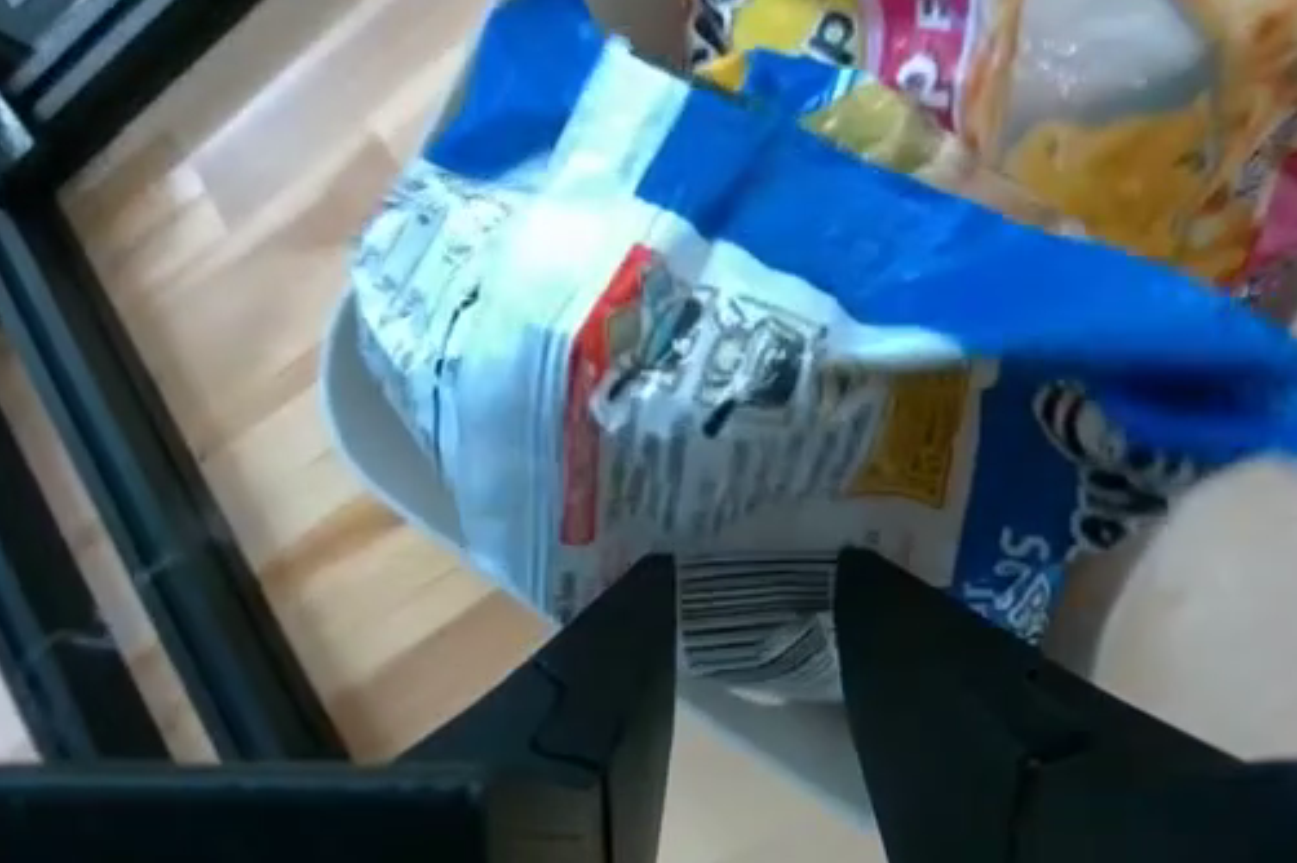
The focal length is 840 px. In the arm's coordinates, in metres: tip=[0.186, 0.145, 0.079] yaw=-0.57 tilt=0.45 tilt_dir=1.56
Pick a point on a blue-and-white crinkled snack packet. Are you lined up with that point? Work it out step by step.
Blue-and-white crinkled snack packet: pixel (778, 355)
Where the gripper would land: (756, 585)
Gap right in the picture: about 0.007 m
Gap up in the picture: about 0.026 m
Picture right, in the arm's axes = (cos(yaw), sin(yaw)) = (cos(-0.57), sin(-0.57)) = (0.842, -0.540)
Picture up, in the arm's axes = (-sin(yaw), cos(yaw)) = (0.540, 0.842)
Move = gap right * picture right + gap up * picture up = 0.007 * (0.842, -0.540) + 0.026 * (0.540, 0.842) = (0.020, 0.018) m
Goal = tip + move = (0.186, 0.145) + (0.020, 0.018) = (0.206, 0.163) m
Length of the move = sqrt(0.020^2 + 0.018^2) = 0.027 m
Lined up (within 0.02 m)? 0.027 >= 0.02, so no
